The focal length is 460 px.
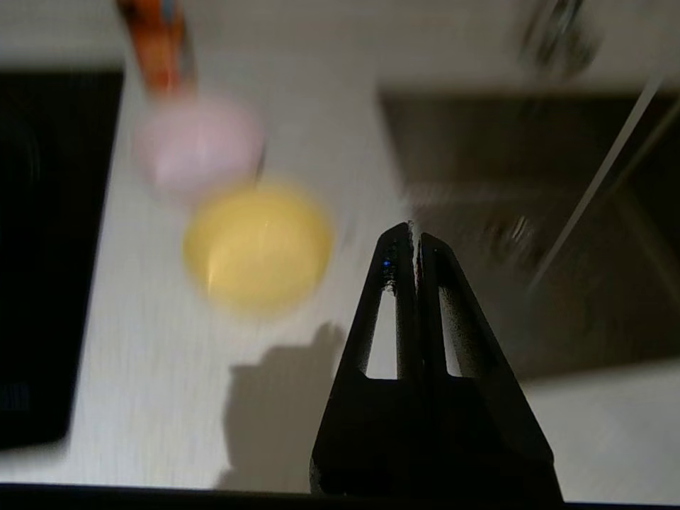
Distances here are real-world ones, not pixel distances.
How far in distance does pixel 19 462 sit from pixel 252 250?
21.9 cm

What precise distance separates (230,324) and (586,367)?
298mm

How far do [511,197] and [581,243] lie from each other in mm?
86

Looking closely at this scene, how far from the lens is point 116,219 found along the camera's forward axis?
16.69 inches

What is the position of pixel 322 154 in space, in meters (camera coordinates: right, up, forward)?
(-0.017, 0.106, 0.495)

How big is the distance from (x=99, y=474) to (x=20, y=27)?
532mm

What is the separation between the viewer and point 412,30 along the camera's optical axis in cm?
65.0

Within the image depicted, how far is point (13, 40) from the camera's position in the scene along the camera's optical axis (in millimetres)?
551

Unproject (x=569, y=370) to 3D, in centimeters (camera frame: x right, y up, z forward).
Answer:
(19.2, -9.7, 37.2)

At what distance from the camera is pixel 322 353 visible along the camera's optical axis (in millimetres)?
365

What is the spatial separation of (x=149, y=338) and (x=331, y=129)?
0.965 feet

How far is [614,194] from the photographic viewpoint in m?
0.50

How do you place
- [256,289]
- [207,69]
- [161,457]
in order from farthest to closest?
[207,69]
[256,289]
[161,457]

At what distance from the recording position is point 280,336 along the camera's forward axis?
1.220 ft

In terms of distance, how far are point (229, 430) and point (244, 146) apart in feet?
0.95

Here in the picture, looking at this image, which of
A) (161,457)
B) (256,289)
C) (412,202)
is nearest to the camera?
(161,457)

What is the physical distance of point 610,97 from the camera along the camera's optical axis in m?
0.61

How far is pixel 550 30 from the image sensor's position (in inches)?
24.11

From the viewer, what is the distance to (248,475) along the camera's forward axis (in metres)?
0.31

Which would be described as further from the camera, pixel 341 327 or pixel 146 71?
pixel 146 71

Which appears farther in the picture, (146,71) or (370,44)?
(370,44)

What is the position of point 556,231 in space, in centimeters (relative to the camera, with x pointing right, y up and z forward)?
(22.4, 2.4, 46.3)
